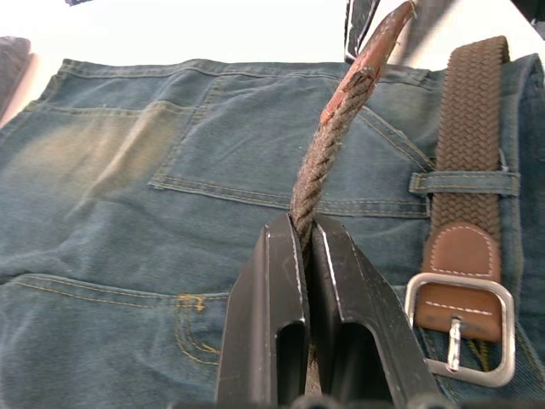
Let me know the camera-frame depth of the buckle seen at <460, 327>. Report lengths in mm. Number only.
138
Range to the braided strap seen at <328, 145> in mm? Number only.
80
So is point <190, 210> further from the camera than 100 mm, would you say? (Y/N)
Y.
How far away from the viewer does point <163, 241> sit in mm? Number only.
227
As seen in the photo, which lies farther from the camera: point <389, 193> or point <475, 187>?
point <389, 193>
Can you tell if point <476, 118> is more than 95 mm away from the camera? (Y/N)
Y.
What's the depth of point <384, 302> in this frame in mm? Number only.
63
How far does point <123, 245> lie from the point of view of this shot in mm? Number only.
231
